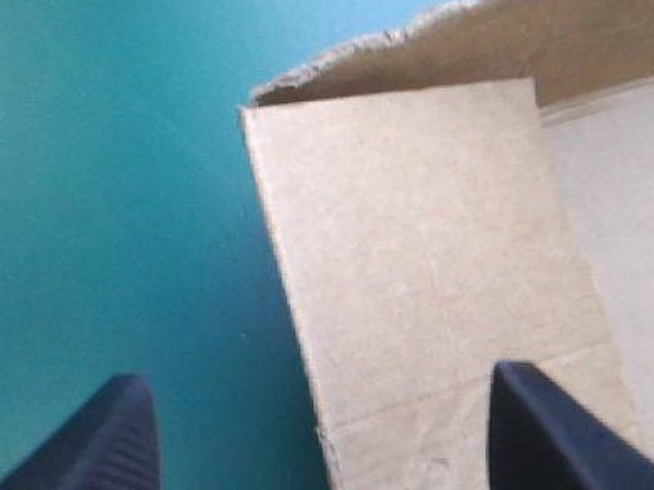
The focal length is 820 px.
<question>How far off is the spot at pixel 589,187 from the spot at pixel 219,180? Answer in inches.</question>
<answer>5.6 in.</answer>
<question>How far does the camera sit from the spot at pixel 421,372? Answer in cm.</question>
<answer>21.7 cm.</answer>
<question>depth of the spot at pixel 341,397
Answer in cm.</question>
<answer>20.7 cm.</answer>
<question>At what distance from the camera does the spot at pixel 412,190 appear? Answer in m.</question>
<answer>0.228 m.</answer>
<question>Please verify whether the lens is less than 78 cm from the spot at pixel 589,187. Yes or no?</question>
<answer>Yes.</answer>
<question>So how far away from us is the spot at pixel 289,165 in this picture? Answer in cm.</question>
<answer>21.3 cm.</answer>
